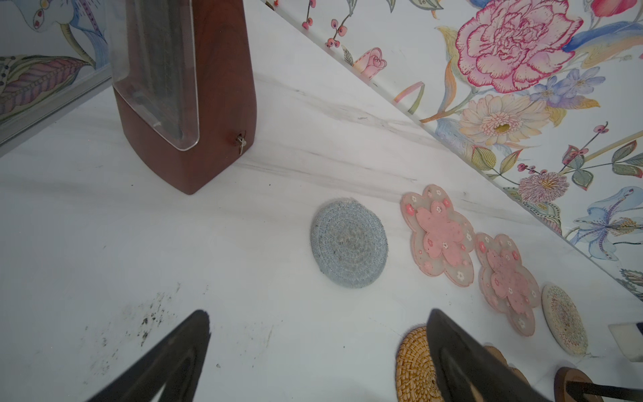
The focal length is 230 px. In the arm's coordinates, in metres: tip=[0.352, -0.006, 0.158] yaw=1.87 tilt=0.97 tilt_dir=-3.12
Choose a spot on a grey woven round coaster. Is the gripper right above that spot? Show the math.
Grey woven round coaster: pixel (349, 243)
Going straight down, the gripper lands at: (257, 318)
Gap right in the image ~ 0.103 m
Gap up in the image ~ 0.076 m
Image right, in the arm's axes = (cos(yaw), sin(yaw)) = (cos(1.87), sin(1.87)) = (-0.295, 0.956)
Image up, in the arm's axes = (-sin(yaw), cos(yaw)) = (-0.956, -0.295)
Move = gap right * image right + gap up * image up = 0.103 * (-0.295, 0.956) + 0.076 * (-0.956, -0.295) = (-0.103, 0.076) m
Target = tip + move = (0.352, -0.006) + (-0.103, 0.076) = (0.249, 0.070) m
Length of the move = sqrt((-0.103)**2 + 0.076**2) = 0.128 m
Lined up (within 0.02 m)? 0.128 >= 0.02, so no
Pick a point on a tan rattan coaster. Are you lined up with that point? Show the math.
Tan rattan coaster: pixel (416, 384)
Going straight down, the gripper lands at: (257, 318)
Gap right in the image ~ 0.182 m
Gap up in the image ~ -0.065 m
Image right, in the arm's axes = (cos(yaw), sin(yaw)) = (cos(1.87), sin(1.87)) = (-0.295, 0.956)
Image up, in the arm's axes = (-sin(yaw), cos(yaw)) = (-0.956, -0.295)
Move = gap right * image right + gap up * image up = 0.182 * (-0.295, 0.956) + (-0.065) * (-0.956, -0.295) = (0.008, 0.193) m
Target = tip + move = (0.352, -0.006) + (0.008, 0.193) = (0.360, 0.187) m
Length of the move = sqrt(0.008**2 + 0.193**2) = 0.193 m
Lined up (within 0.02 m)? 0.193 >= 0.02, so no
